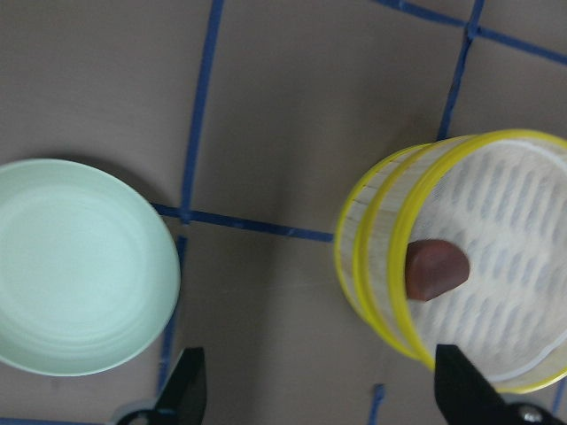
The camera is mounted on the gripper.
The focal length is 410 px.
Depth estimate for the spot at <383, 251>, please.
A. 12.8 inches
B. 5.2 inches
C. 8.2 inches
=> A
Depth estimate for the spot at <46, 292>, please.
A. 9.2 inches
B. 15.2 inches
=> B
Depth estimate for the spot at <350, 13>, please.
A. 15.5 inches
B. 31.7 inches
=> A
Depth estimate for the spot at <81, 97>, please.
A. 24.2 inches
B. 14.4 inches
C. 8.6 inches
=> B
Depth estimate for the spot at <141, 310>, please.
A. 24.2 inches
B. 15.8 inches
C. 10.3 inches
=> B
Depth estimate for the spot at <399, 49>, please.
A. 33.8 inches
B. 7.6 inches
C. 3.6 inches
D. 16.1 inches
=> D
